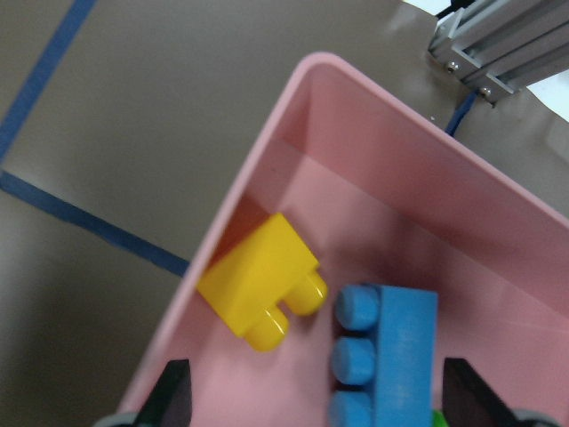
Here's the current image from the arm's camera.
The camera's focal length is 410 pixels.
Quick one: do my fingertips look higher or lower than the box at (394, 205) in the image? lower
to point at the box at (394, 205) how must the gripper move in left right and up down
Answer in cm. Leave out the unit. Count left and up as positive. [-6.3, +4.9]
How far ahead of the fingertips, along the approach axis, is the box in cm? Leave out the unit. 14.2
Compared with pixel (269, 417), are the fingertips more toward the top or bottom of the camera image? top
